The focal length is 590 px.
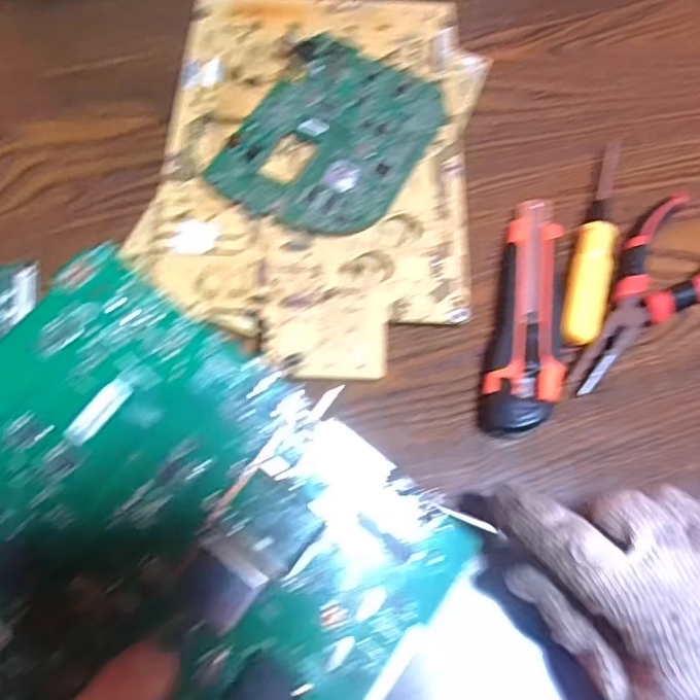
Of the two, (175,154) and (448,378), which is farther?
(175,154)

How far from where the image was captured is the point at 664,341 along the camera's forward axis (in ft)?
1.185

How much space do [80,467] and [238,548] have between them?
0.064 metres

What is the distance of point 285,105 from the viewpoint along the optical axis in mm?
400

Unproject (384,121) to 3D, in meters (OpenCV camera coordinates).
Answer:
(0.023, -0.155, 0.399)

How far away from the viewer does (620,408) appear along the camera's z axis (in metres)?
0.341

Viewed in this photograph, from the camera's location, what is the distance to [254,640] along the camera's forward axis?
20.8 centimetres

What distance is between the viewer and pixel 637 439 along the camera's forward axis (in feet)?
1.096

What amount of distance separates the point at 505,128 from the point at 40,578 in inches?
15.35

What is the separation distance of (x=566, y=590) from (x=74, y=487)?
0.202 meters

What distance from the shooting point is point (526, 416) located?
0.324 metres

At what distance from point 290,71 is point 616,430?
0.318 m

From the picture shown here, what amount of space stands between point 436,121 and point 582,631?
1.045 ft

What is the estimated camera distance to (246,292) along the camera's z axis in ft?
1.153

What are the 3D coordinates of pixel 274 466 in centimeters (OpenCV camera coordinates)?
(-2.9, 4.5, 22.4)

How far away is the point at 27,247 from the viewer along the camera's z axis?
36.6cm

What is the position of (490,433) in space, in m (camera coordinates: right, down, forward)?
(0.079, 0.047, 0.331)

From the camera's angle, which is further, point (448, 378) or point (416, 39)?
point (416, 39)

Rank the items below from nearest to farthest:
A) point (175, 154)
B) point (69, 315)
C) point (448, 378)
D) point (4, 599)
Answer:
point (4, 599), point (69, 315), point (448, 378), point (175, 154)

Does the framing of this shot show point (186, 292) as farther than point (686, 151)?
No

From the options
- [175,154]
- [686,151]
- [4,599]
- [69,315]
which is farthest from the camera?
[686,151]

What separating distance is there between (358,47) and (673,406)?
323 millimetres

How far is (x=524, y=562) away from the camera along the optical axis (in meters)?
0.265
